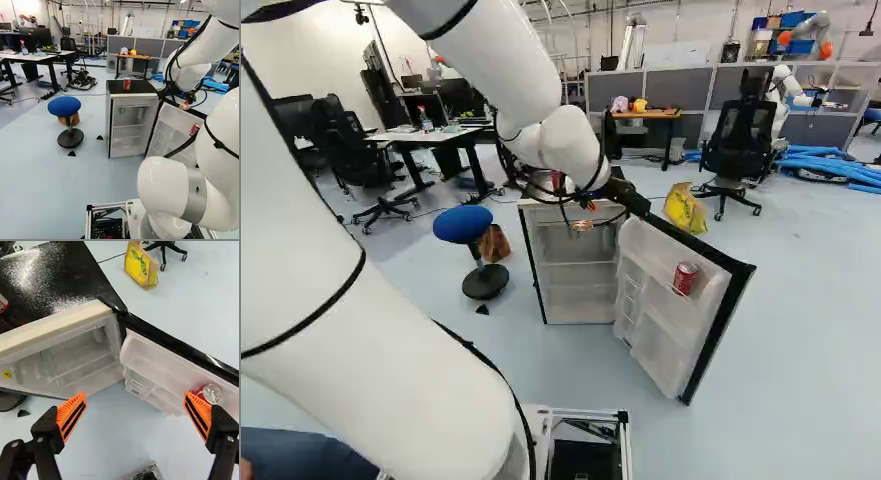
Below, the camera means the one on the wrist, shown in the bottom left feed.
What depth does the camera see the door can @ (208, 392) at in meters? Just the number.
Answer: 0.300
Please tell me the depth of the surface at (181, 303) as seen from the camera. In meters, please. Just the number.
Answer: 1.373
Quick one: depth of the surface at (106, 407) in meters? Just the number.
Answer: 1.010
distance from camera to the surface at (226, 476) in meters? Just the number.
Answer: 0.066
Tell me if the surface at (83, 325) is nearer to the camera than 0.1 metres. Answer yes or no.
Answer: no
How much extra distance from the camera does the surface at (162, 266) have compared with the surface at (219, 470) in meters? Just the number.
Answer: 1.507
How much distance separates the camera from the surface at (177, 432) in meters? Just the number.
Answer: 0.888
